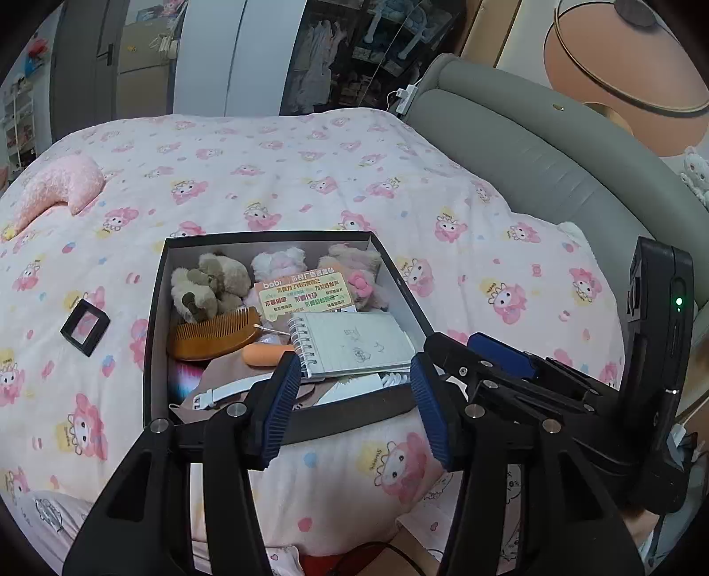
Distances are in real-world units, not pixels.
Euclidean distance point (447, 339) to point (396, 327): 17 cm
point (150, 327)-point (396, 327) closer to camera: point (150, 327)
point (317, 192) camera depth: 59 cm
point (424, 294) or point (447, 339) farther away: point (424, 294)
